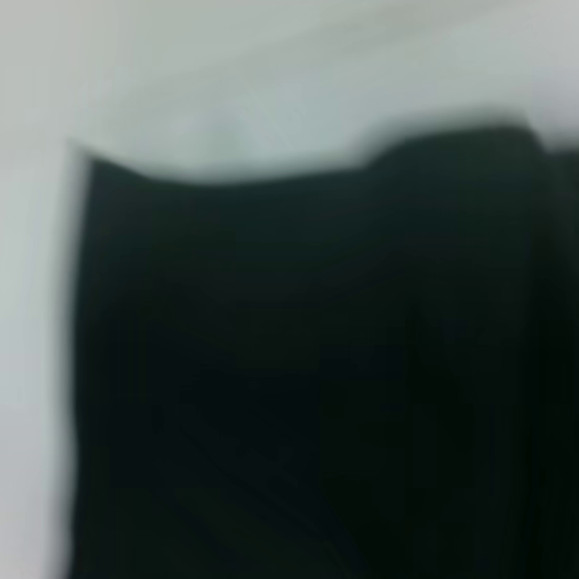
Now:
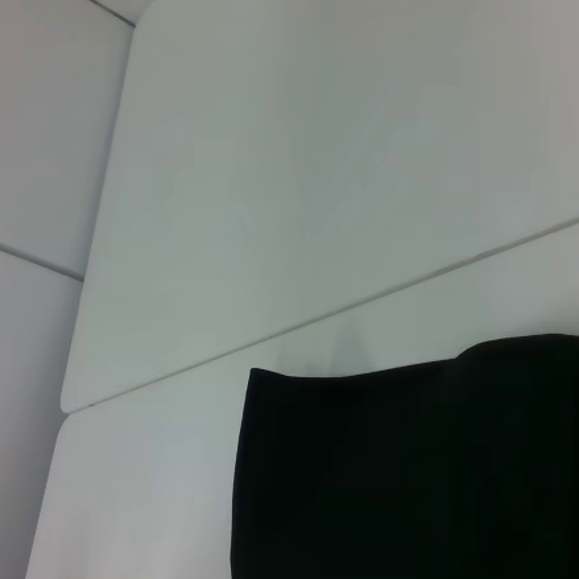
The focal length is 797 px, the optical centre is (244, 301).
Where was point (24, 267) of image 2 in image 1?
out of view
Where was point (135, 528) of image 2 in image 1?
out of view
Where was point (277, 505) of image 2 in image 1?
[130, 338]
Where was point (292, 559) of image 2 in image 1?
[143, 400]
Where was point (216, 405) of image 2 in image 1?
[63, 219]
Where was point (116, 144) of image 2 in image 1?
out of view
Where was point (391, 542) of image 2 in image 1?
[266, 387]
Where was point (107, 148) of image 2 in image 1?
out of view
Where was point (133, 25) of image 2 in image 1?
out of view
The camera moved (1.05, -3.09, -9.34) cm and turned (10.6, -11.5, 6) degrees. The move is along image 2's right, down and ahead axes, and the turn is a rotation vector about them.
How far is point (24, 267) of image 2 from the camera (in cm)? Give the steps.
In image 1: out of view, so can't triangulate
Depth: about 95.5 cm
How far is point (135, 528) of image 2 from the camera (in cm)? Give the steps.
In image 1: out of view, so can't triangulate
Depth: about 68.9 cm
